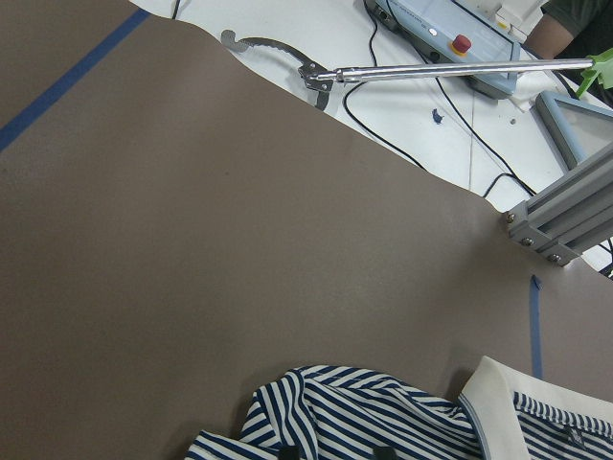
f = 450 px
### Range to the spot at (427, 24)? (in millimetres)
Somewhere near 740 millimeters.

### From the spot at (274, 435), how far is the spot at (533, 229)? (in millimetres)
Somewhere around 290 millimeters.

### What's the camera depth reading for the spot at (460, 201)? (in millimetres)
The depth is 406 millimeters.

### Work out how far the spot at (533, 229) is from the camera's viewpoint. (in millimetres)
Estimated at 390 millimeters.

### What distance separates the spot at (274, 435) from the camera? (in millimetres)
227 millimeters or so.

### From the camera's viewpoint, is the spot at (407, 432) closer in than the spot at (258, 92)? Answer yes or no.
Yes.

